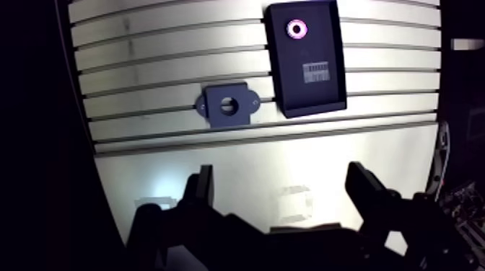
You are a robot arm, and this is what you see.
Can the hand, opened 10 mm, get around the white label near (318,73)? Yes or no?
no
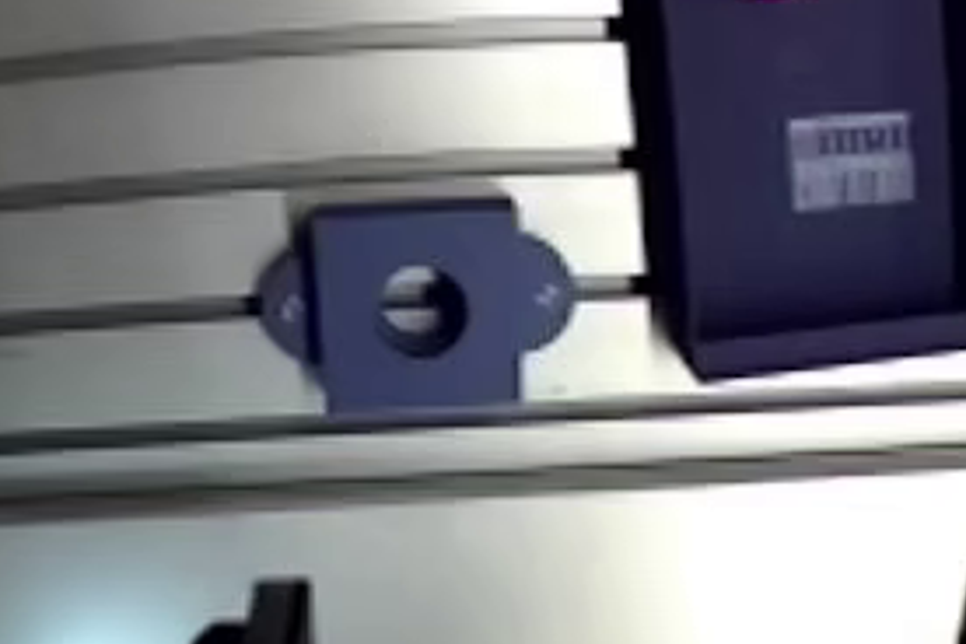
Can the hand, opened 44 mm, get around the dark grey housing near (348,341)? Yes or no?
no
